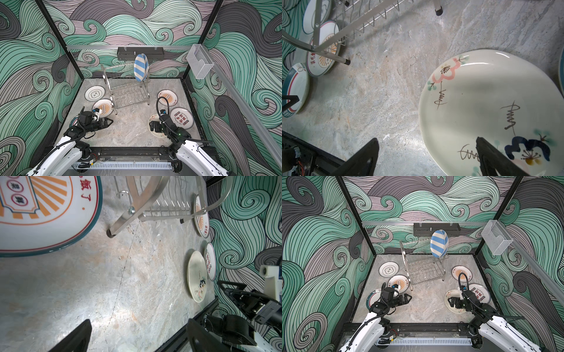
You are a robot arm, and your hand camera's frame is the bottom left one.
Q: Give me the in-plane correction for aiming the gripper at the sunburst plate at column 46, row 213. Tell me briefly.
A: 4.6 in to the left and 3.4 in up.
Q: Along the tool's pointing axis, how far past the tip is the sunburst plate at column 46, row 213? Tell me briefly.
A: About 3.2 in, forward only.
